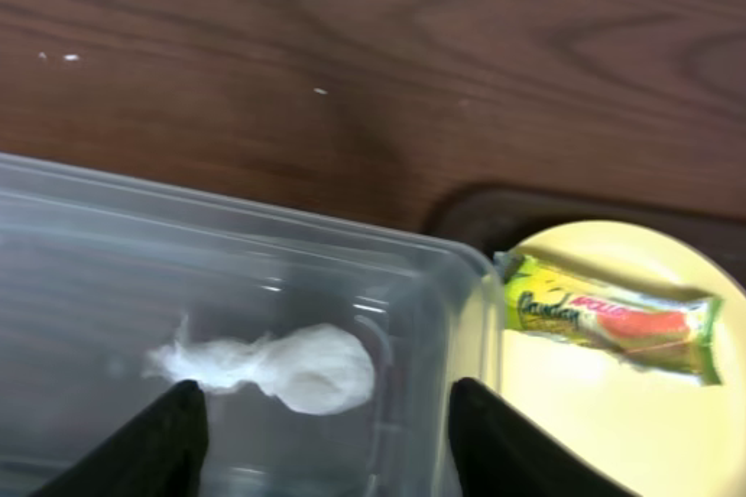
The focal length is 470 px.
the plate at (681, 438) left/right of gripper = Right.
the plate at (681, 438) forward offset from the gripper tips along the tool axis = 0.111 m.
